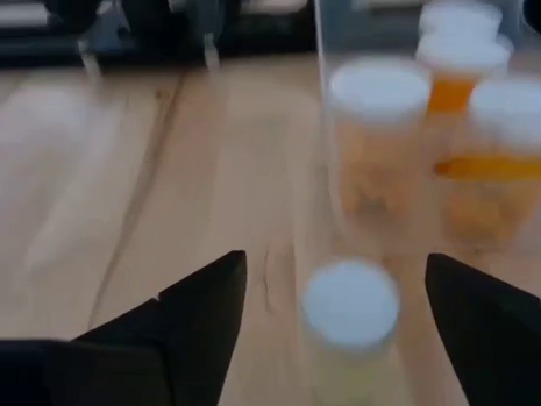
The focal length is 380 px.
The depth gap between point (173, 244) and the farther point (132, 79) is 5.6 inches.
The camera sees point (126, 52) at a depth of 13.6 inches.
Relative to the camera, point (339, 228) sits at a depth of 7.8 inches.
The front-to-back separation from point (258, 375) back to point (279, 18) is 8.5 inches.
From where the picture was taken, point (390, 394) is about 5.4 inches away.
